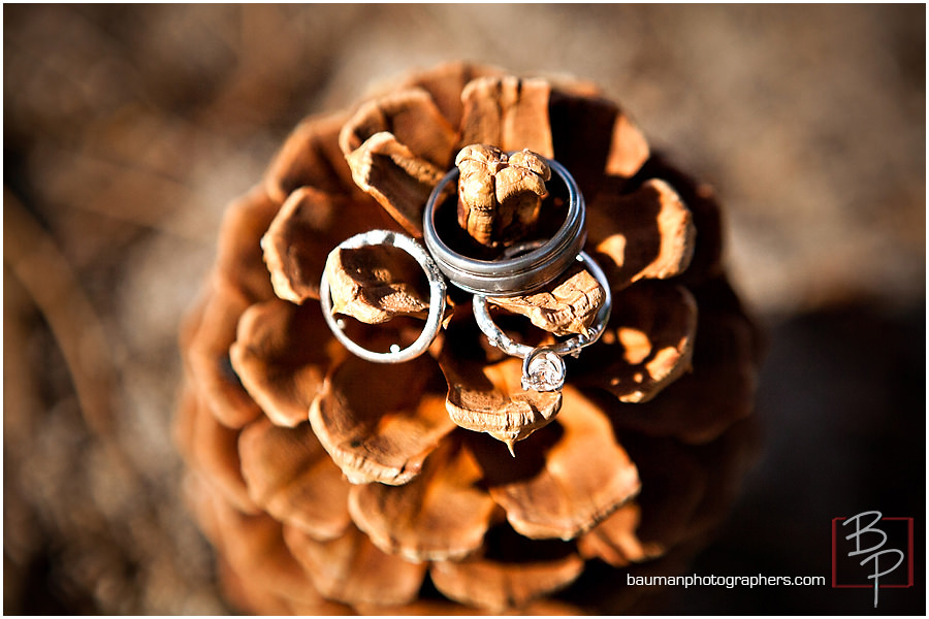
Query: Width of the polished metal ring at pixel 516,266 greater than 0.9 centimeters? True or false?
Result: true
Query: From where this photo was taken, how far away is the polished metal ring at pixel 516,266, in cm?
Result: about 12.4 centimeters
